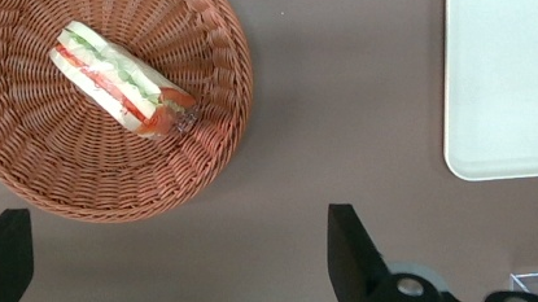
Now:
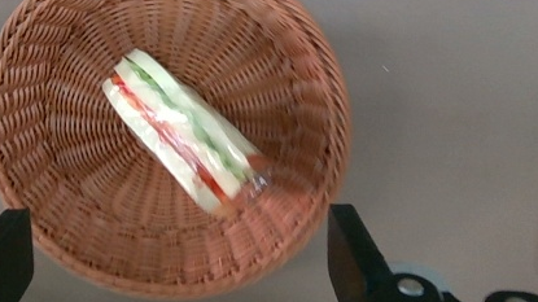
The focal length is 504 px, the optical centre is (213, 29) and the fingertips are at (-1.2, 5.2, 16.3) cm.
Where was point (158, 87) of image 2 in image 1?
[91, 47]
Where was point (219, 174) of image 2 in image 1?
[138, 102]
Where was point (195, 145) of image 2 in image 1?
[121, 84]
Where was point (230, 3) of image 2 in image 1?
out of view
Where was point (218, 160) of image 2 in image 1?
[137, 91]
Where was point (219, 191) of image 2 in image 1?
[141, 115]
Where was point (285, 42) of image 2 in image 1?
out of view
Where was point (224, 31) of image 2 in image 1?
out of view
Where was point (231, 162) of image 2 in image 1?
[148, 93]
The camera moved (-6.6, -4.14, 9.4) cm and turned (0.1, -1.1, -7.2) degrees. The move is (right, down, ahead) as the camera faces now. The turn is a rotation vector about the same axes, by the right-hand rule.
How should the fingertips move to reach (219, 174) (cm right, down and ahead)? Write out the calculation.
Same point in image 1: (138, 102)
Lens distortion: small
Corrected for the turn = (138, 102) rotated by (-0.1, 1.1, 7.2) degrees = (139, 93)
Disparity in y = 93 - 174 = -81 px
Pixels from centre = 93 - 29 = 64 px
Depth = (focal length * move down - pixels from centre * move ahead) / disparity = (504 * (-4.14) - 64 * 9.4) / (-81) = (-2086.56 - 601.6) / (-81) = -2688.16 / (-81) = 33.2 cm
Right of the camera = (x - centre x) * depth / focal length = (219 - 213) * 33.2 / 504 = 0.4 cm
Down from the camera = (y - centre y) * depth / focal length = (174 - 29) * 33.2 / 504 = 9.6 cm
From the fingertips = (right, down, depth) - fingertips = (0.4, 9.6, 33.2) - (-1.2, 5.2, 16.3) = (1.6, 4.4, 16.9) cm
Between the fingers? no
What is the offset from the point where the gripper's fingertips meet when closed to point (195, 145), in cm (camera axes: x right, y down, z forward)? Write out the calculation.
Same point in image 1: (121, 84)
Lens distortion: small
Corrected for the turn = (121, 84) rotated by (-0.1, 1.1, 7.2) degrees = (125, 73)
Disparity in y = 73 - 145 = -72 px
Pixels from centre = 73 - 29 = 44 px
Depth = (focal length * move down - pixels from centre * move ahead) / disparity = (504 * (-4.14) - 44 * 9.4) / (-72) = (-2086.56 - 413.6) / (-72) = -2500.16 / (-72) = 34.7 cm
Right of the camera = (x - centre x) * depth / focal length = (195 - 213) * 34.7 / 504 = -1.2 cm
Down from the camera = (y - centre y) * depth / focal length = (145 - 29) * 34.7 / 504 = 8.0 cm
From the fingertips = (right, down, depth) - fingertips = (-1.2, 8.0, 34.7) - (-1.2, 5.2, 16.3) = (0.0, 2.8, 18.4) cm
Between the fingers? no
